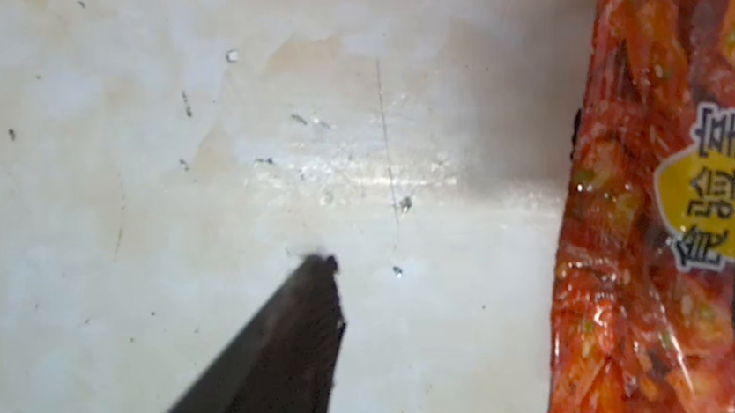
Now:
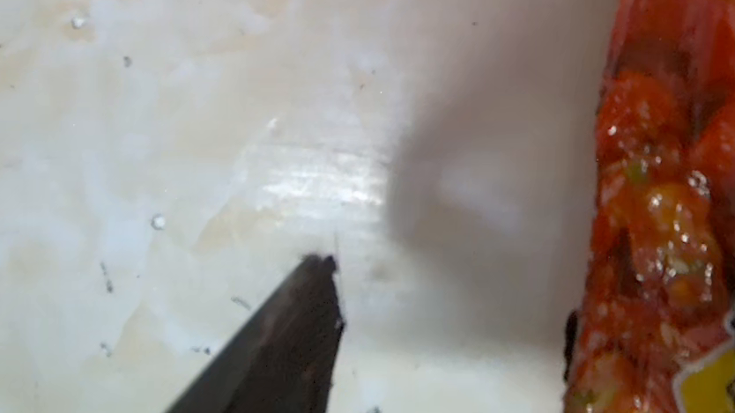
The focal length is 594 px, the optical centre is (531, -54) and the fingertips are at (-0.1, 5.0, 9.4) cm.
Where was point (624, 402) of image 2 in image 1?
[617, 185]
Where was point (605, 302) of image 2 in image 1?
[606, 100]
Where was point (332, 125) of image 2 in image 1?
out of view
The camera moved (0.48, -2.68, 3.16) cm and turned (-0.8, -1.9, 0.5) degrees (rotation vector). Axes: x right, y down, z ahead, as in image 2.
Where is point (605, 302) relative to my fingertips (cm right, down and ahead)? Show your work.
In image 1: (606, 100)
Lens distortion: small
With the camera's turn undone = (606, 100) rotated by (0.8, 1.9, -0.5) degrees = (627, 91)
Shift in y = 91 - 302 = -211 px
Pixels from centre = 91 - (-54) = 145 px
Depth = (focal length * move down - pixels from centre * move ahead) / shift = (594 * (-2.68) - 145 * 3.16) / (-211) = (-1591.92 - 458.2) / (-211) = -2050.12 / (-211) = 9.7 cm
Right of the camera ~ 1.2 cm
Down from the camera ~ 5.5 cm
Offset = (right, down, depth) - fingertips = (1.2, 5.5, 9.7) - (-0.1, 5.0, 9.4) = (1.3, 0.5, 0.3) cm
If I closed now, would that point be between the fingertips? yes
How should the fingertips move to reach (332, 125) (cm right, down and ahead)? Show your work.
In image 1: out of view, so can't triangulate
Depth by eye ~ 10.8 cm
Right of the camera ~ -3.6 cm
Down from the camera ~ 3.1 cm
Offset = (right, down, depth) - fingertips = (-3.6, 3.1, 10.8) - (-0.1, 5.0, 9.4) = (-3.5, -1.9, 1.4) cm
If I closed now, would that point be between the fingertips? no
